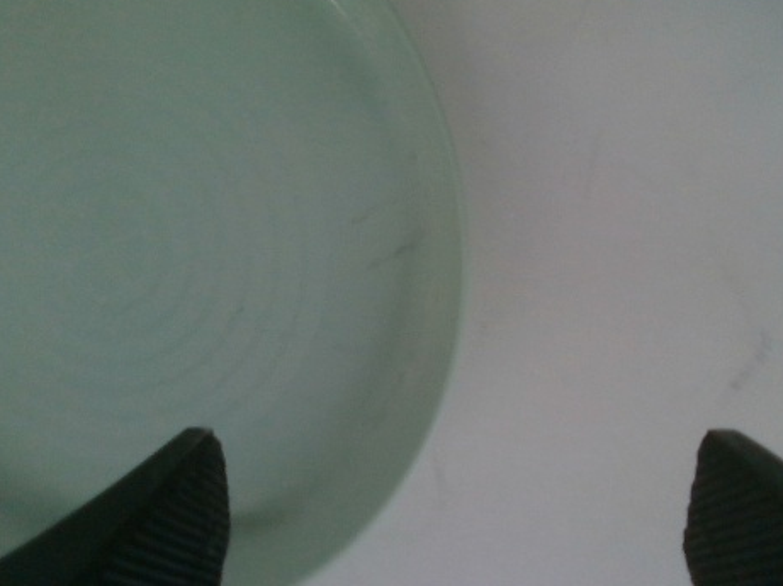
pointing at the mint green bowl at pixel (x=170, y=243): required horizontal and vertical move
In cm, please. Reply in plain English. Approximately 6.9 centimetres to the left and 1.2 centimetres up.
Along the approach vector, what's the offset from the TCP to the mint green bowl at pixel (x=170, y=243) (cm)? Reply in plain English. I'd say 8.3 centimetres.
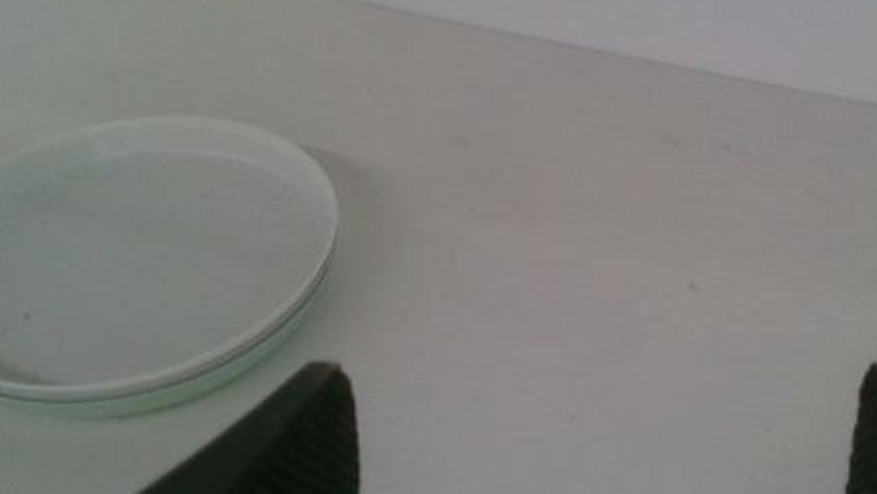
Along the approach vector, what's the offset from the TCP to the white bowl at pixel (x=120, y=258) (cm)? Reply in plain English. I'd say 30.4 centimetres.
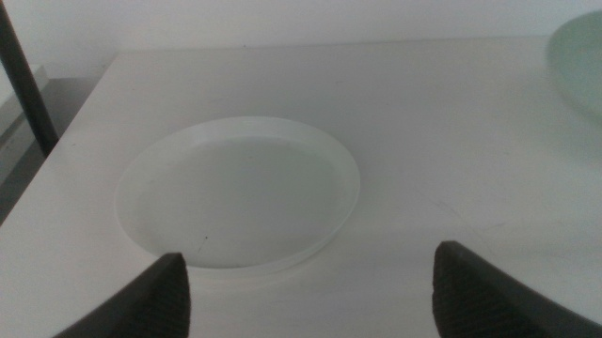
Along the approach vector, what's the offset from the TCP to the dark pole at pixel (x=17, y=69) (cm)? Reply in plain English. I'd say 27.2 centimetres.
